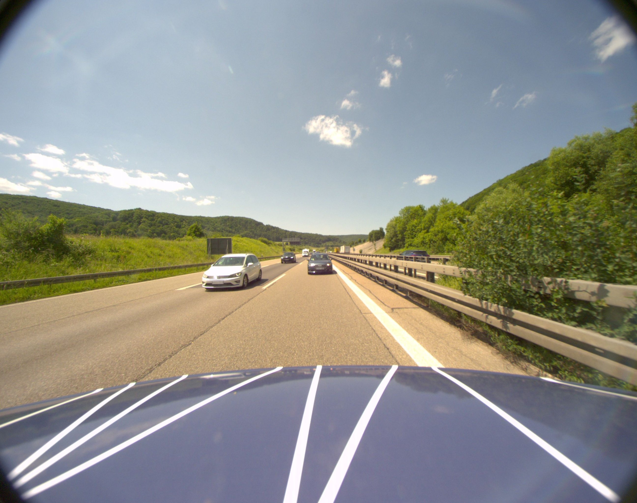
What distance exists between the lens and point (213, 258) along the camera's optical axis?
1313 inches

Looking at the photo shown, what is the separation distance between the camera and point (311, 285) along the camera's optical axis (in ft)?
36.0

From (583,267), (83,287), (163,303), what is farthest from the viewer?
(83,287)

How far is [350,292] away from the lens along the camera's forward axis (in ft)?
28.8

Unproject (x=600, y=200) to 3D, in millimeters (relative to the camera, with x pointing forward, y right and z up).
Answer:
(21689, 27272, 5145)

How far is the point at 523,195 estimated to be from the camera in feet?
104

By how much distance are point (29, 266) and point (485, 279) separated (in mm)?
20027

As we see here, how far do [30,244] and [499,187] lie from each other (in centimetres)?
4430

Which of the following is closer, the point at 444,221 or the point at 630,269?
the point at 630,269

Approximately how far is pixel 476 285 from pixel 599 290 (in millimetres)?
1331

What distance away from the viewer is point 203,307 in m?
7.10

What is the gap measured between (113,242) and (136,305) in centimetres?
1778

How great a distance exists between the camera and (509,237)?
3.14 m

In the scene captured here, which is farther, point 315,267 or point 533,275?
point 315,267

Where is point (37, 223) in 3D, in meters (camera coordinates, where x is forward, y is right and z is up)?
(13.75, -17.35, 1.89)

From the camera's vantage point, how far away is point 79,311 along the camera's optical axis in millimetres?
7119

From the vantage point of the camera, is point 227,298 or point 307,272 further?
point 307,272

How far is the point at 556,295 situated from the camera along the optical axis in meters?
2.43

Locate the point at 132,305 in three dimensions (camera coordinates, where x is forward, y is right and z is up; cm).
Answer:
(785, -656, -179)

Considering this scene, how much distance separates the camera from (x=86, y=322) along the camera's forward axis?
5.88 meters

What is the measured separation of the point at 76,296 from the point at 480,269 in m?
15.1

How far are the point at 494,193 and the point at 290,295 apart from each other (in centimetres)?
3240

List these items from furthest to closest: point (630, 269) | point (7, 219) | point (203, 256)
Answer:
point (203, 256), point (7, 219), point (630, 269)
